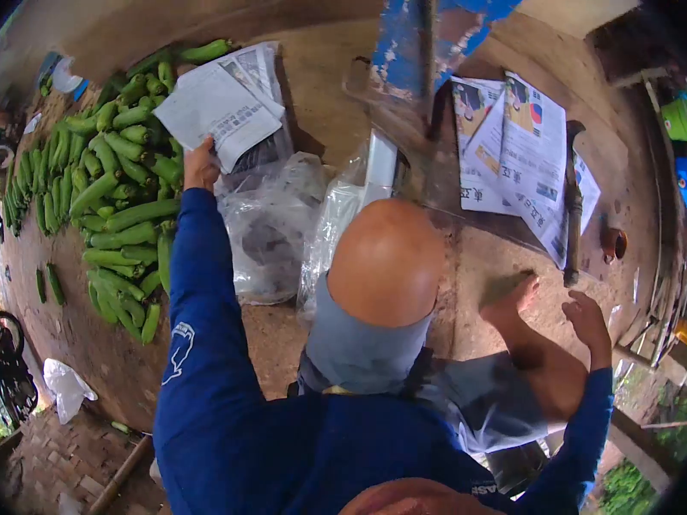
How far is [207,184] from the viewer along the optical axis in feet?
1.48

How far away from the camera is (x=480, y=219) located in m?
0.49

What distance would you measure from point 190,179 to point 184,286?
23.6 cm

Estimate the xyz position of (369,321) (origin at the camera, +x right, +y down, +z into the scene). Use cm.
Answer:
(2.9, 7.0, 28.5)

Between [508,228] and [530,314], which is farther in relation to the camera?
[530,314]

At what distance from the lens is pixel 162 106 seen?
45.2cm

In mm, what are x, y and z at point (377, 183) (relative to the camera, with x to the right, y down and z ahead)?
(87, -186, 646)

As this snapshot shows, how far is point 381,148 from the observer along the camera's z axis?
2.041ft

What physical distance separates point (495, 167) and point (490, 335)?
591mm

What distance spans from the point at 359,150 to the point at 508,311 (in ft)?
2.23

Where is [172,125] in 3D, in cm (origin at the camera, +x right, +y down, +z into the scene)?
(-38.9, -30.8, 45.8)

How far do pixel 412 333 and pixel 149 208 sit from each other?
71.9 cm

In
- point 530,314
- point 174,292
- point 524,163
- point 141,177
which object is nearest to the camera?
point 174,292

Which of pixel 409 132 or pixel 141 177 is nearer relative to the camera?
pixel 409 132

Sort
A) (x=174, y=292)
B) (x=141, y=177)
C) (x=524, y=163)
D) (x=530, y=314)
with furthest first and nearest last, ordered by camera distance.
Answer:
(x=530, y=314)
(x=141, y=177)
(x=524, y=163)
(x=174, y=292)

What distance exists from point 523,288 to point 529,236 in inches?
11.91

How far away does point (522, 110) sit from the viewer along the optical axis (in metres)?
0.41

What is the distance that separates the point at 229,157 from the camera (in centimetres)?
48.6

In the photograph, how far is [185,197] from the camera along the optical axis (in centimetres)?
41.0

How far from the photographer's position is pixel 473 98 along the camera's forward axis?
16.37 inches

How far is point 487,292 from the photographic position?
729mm

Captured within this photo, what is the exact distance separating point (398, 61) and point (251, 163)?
0.42 metres
